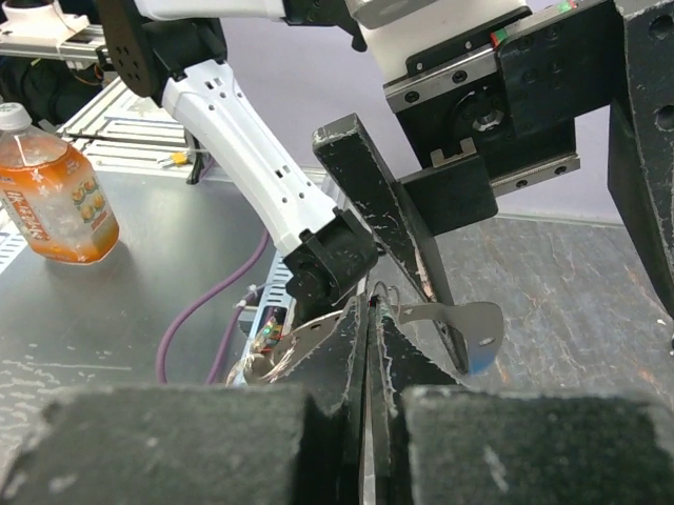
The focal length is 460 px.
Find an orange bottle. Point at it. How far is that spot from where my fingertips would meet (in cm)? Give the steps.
Where the fingertips would meet: pixel (368, 305), depth ≈ 15.0 cm
Orange bottle: pixel (39, 173), depth ≈ 48.9 cm
Ahead = object depth - fingertip depth = 48.9 - 15.0 = 33.9 cm
Right of the fingertips ≈ -36.1 cm
Down from the fingertips ≈ -10.5 cm
Distance = √(ahead² + right² + down²) = √(33.9² + (-36.1)² + (-10.5)²) = 50.6 cm
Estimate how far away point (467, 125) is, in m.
0.205
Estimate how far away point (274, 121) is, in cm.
72.8
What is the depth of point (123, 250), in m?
0.611
